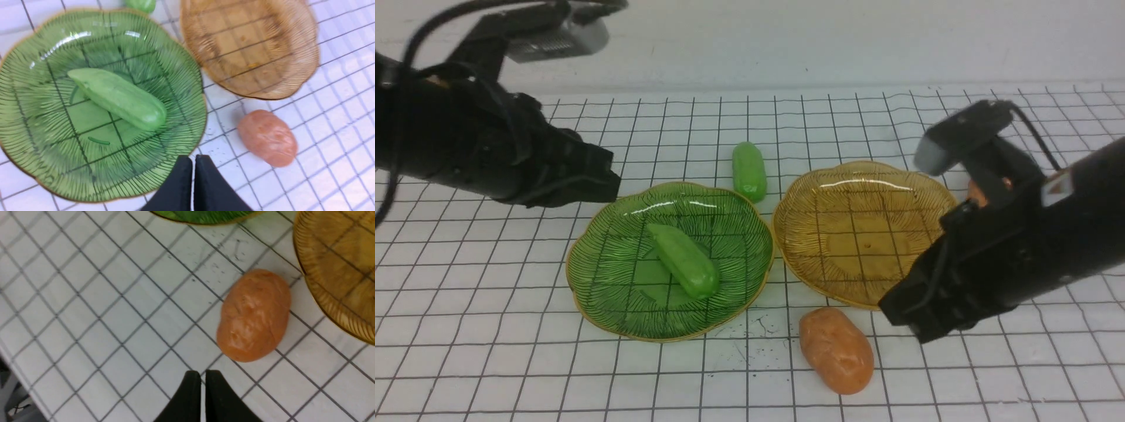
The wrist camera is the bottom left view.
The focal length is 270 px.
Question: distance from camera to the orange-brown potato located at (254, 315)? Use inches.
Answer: approximately 9.3 in

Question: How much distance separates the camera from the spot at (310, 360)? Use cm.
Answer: approximately 27.4 cm

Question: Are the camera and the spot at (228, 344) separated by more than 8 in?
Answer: yes

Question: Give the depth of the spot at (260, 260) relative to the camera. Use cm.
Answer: approximately 30.4 cm

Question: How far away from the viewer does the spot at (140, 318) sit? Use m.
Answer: approximately 0.323 m

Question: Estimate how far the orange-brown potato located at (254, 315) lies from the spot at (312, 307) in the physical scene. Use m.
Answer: approximately 0.086 m

